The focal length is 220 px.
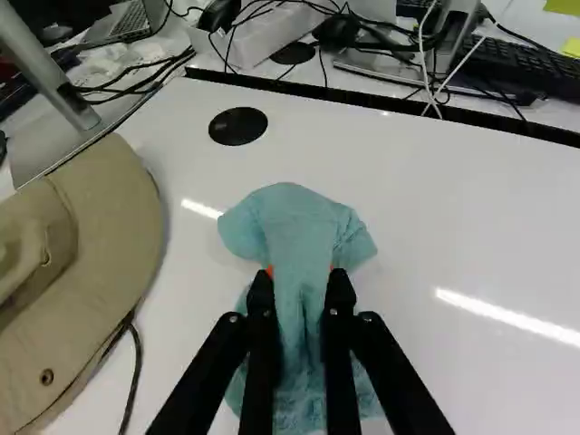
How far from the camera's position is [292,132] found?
0.995ft

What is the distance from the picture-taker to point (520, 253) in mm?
205

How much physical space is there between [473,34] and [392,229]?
0.43 m

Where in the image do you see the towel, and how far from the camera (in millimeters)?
(304, 227), 150 millimeters

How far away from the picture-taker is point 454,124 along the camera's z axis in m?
0.30

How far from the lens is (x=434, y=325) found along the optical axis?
17.8 cm

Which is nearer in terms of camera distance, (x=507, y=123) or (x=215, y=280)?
(x=215, y=280)

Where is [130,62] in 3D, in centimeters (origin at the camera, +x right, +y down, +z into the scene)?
(-41.0, -39.9, 51.7)

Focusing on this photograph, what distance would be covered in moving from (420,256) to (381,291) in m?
0.05

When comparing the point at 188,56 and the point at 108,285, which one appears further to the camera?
the point at 188,56

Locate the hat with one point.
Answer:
(91,273)

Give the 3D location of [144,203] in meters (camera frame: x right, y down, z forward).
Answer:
(-0.161, -0.023, 0.226)

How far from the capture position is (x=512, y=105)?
0.979 ft

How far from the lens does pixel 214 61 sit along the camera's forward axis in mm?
400

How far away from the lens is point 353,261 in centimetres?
18.2

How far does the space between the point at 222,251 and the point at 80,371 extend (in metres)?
0.14

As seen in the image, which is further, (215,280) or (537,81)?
(537,81)

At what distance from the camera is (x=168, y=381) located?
166mm

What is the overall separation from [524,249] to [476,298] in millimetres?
79

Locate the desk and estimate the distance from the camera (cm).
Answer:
(435,218), 22.7 cm

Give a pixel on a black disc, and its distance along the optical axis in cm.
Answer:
(237,125), 31.4 cm
